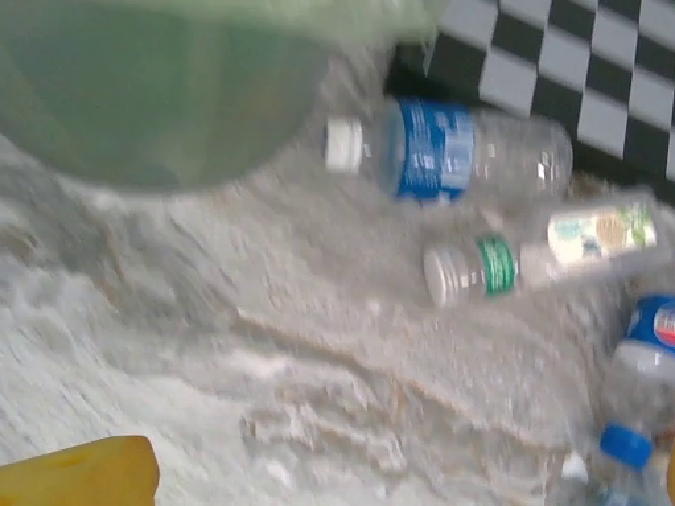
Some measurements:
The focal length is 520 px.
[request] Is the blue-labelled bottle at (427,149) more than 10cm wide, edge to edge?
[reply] no
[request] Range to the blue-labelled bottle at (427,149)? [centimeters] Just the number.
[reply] 31.0
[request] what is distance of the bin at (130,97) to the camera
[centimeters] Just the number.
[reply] 20.5
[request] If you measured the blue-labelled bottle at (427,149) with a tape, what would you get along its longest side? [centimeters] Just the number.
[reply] 16.1
